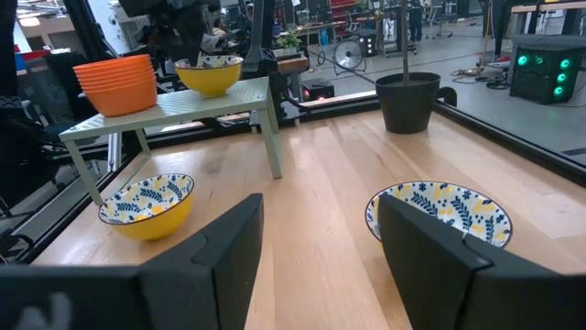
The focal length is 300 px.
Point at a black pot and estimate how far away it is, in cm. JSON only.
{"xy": [407, 101], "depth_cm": 60.6}
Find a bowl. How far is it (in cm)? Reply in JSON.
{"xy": [145, 197], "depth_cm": 48.0}
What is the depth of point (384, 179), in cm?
49.7
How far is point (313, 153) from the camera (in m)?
0.633
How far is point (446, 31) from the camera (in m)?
4.600
